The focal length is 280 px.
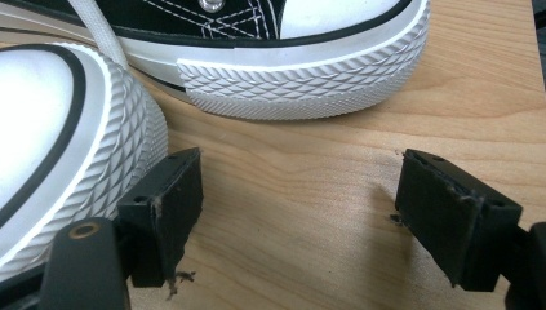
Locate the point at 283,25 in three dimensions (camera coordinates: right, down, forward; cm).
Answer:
(0.3, -4.4, 9.5)

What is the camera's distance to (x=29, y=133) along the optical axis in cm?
7.2

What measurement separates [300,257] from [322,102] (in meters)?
0.057

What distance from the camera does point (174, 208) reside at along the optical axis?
70 mm

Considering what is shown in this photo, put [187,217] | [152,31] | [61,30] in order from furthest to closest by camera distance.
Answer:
[61,30] → [152,31] → [187,217]

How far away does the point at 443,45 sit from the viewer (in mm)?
146

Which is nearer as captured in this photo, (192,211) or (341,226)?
(192,211)

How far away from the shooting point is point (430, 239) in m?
0.075

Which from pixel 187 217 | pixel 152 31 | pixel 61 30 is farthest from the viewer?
pixel 61 30

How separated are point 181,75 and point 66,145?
4.7cm

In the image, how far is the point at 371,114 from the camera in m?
0.126

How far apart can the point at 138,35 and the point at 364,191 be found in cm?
10.2

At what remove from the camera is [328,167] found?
11.5 centimetres

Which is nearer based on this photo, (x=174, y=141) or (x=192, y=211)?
(x=192, y=211)

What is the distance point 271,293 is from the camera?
0.095 m

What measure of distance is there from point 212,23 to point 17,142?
0.225ft

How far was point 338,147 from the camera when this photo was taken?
0.119m

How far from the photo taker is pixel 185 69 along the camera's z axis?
102 millimetres

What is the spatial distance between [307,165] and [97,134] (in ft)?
0.244

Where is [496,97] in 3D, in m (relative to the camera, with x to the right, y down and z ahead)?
(0.104, -0.027, 0.130)

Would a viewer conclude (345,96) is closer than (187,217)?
No

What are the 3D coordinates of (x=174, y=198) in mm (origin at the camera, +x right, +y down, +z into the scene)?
(-25, 11, 70)

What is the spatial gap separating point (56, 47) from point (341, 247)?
0.382 ft
